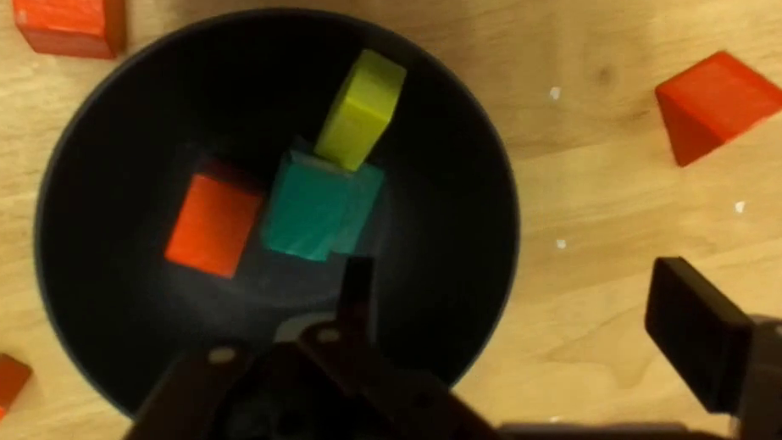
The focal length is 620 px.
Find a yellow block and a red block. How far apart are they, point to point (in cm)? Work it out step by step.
Yellow block: pixel (364, 107), depth ~ 21.6 cm
Red block: pixel (213, 224), depth ~ 23.7 cm
Offset across the image ~ 7.2 cm
Depth offset = 23.7 - 21.6 = 2.1 cm
Total distance = sqrt(offset across the image**2 + depth offset**2) = sqrt(7.2**2 + 2.1**2) = 7.5 cm
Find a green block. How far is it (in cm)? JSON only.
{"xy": [311, 204], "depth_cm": 22.0}
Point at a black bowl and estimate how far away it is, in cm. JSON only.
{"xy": [450, 300], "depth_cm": 27.2}
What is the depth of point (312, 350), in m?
0.11
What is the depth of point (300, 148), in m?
0.26
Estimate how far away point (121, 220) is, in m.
0.24
